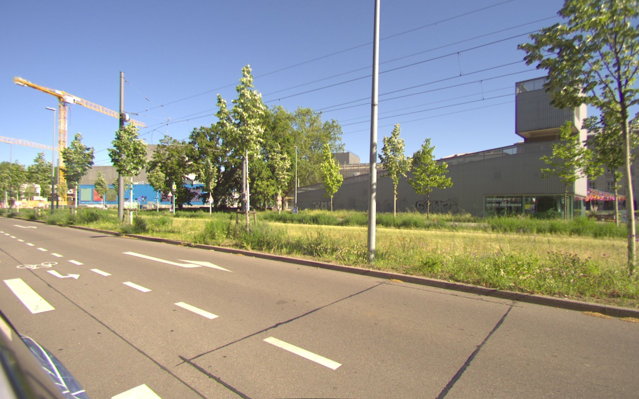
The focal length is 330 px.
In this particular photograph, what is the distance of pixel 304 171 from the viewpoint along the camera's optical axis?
64510 mm

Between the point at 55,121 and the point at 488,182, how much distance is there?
39.7 m

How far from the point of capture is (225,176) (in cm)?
6282

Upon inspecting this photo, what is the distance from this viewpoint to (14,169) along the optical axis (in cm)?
3750

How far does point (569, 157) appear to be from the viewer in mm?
25194

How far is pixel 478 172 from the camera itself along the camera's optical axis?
3498 centimetres

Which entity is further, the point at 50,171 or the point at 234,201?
the point at 234,201

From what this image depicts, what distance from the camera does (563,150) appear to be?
87.0 ft

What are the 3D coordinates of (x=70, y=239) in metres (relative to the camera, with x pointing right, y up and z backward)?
(-10.26, -1.69, -13.96)

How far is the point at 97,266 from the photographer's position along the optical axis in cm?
774

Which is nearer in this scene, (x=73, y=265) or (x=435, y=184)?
(x=73, y=265)

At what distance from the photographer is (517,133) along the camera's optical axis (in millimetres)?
32526

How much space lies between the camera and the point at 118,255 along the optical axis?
9.36 m

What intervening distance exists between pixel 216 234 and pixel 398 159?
1207 cm

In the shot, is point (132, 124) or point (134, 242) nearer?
point (134, 242)

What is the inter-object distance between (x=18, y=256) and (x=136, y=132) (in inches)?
401

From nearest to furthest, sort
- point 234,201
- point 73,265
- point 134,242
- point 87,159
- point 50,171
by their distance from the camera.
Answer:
point 73,265 → point 134,242 → point 87,159 → point 50,171 → point 234,201

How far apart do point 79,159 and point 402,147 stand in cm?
2312

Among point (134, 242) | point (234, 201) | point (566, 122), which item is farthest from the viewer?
point (234, 201)

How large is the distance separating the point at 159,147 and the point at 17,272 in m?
62.3

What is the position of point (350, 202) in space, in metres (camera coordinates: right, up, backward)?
(5.07, -0.61, -46.74)

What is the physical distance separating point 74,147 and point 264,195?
94.5 feet

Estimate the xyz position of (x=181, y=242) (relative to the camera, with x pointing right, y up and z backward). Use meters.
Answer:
(-4.52, -1.46, -11.32)
